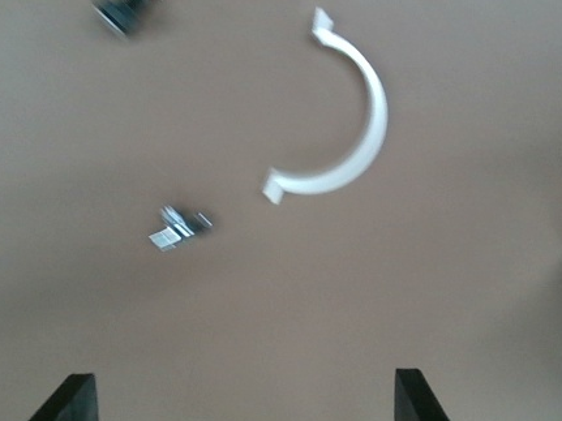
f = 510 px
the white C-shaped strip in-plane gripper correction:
Right: 9.3 cm, then up: 6.4 cm.
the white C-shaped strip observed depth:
53.5 cm.
